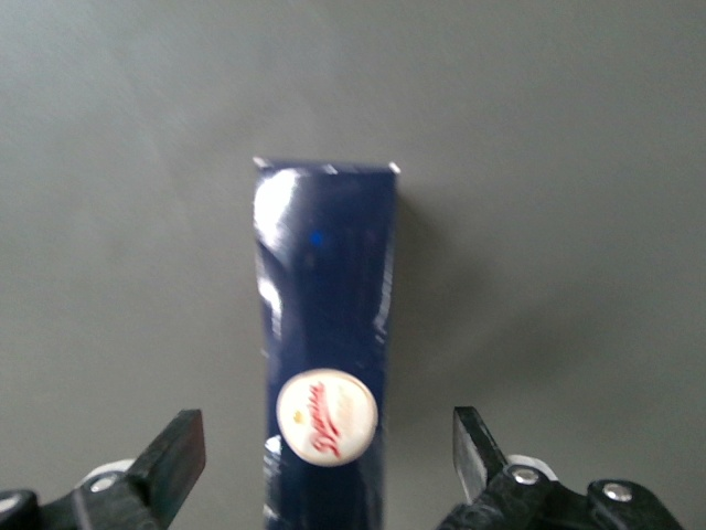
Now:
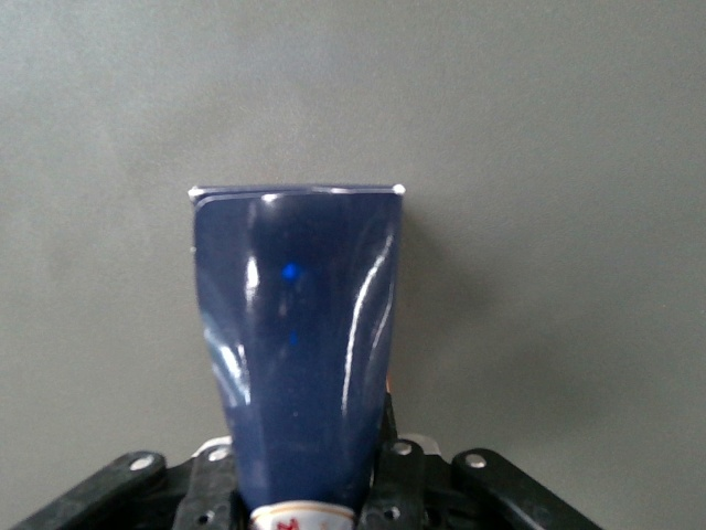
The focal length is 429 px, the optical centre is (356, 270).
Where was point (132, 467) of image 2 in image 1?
on the gripper
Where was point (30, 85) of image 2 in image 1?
[90, 105]
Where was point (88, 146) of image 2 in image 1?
[138, 153]
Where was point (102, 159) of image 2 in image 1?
[149, 163]
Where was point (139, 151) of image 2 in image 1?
[180, 156]
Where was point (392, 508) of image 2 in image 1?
on the gripper
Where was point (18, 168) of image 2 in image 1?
[80, 173]
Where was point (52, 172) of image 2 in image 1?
[108, 175]
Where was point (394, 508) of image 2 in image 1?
on the gripper
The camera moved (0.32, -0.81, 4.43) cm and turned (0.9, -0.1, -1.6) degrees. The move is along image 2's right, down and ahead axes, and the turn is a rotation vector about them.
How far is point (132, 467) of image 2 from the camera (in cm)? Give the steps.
Same point in image 1: it moves with the camera, so can't triangulate
Estimated depth: about 10.8 cm
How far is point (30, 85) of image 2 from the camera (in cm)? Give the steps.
Same point in image 1: (90, 105)
Lens distortion: small
Without the rotation = (90, 105) rotated by (-0.9, 0.1, 1.6) degrees = (97, 106)
Shift in x = 97 - 30 = 67 px
Pixels from centre = 97 - 356 = -259 px
Depth = (focal length * move right - pixels from centre * move ahead) / shift = (429 * 0.32 - (-259) * 4.43) / 67 = (137.28 - (-1147.37)) / 67 = 1284.65 / 67 = 19.2 cm
